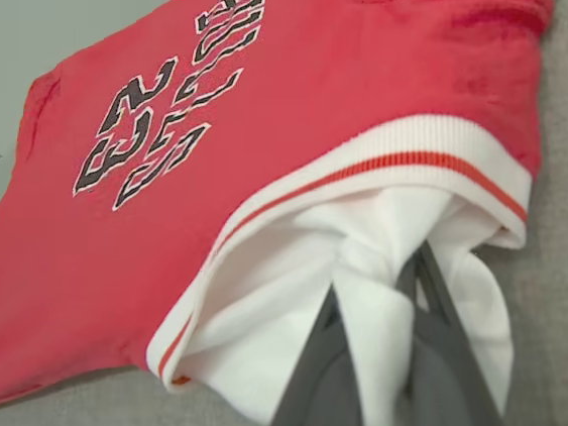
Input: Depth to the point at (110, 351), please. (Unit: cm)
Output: 20.4
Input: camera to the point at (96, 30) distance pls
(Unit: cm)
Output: 84.9
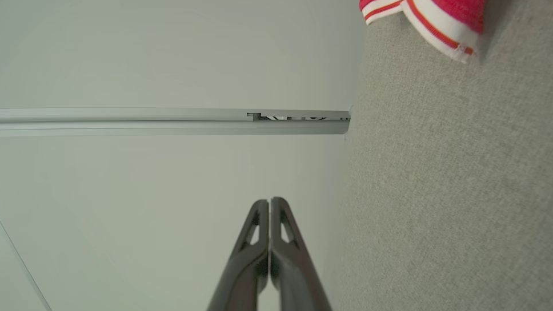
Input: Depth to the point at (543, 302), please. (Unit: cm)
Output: 13.2
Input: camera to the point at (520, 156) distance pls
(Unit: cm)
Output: 15.3
